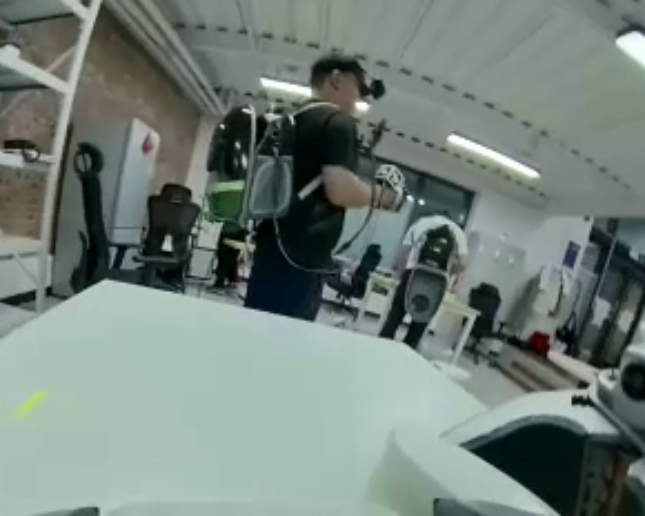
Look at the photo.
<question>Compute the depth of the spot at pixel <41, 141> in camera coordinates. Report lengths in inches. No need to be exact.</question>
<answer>83 in</answer>
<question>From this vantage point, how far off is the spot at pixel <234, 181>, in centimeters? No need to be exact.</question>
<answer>107 cm</answer>
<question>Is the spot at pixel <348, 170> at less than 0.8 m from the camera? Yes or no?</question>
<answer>no</answer>
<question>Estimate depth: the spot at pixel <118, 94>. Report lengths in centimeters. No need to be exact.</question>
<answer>308 cm</answer>
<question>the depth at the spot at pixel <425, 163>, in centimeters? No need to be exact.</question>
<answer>564 cm</answer>
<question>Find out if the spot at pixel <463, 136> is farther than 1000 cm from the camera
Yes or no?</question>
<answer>no</answer>
